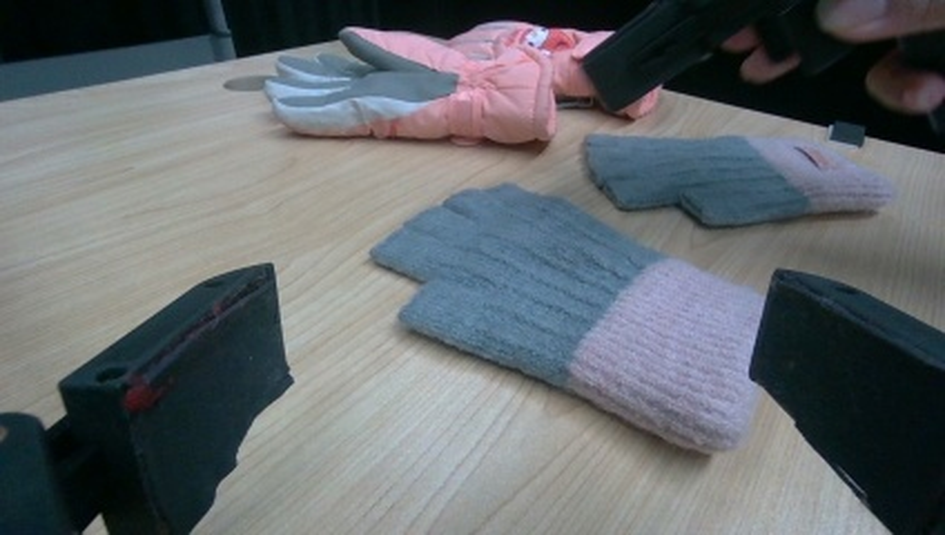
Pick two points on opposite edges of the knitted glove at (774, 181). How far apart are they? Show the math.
Actual size ≈ 16.9 cm
Endpoints: (593, 178), (889, 183)
Size in pixels = √((889 − 593)² + (183 − 178)²) = 296 px
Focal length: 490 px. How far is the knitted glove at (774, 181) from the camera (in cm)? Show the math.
Distance from the camera = focal length × actual size / size in pixels = 490 × 16.9 / 296 = 28.0 cm
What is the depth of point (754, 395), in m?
0.143
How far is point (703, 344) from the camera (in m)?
0.156
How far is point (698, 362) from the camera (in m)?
0.150
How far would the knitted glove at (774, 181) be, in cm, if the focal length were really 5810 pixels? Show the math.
Distance from the camera = focal length × actual size / size in pixels = 5810 × 16.9 / 296 = 331.7 cm
